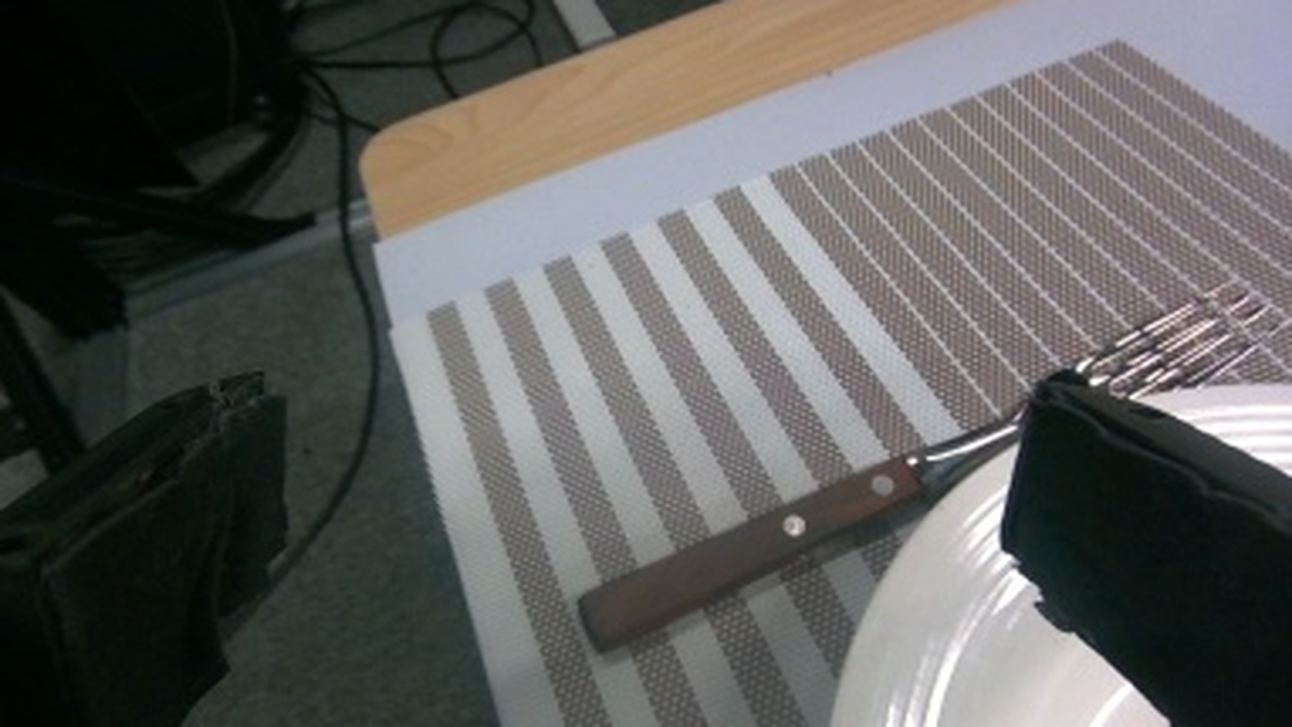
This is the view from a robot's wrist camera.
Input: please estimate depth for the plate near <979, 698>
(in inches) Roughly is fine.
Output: About 6 inches from the camera.
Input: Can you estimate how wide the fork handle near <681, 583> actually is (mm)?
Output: Close to 14 millimetres.
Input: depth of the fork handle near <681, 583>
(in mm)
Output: That's 193 millimetres.
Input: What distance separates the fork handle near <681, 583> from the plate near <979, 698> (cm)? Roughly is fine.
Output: It's about 7 centimetres.
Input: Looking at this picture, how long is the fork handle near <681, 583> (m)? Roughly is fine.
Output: 0.10 metres.
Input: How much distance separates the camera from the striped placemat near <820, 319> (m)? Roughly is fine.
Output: About 0.24 metres from the camera.
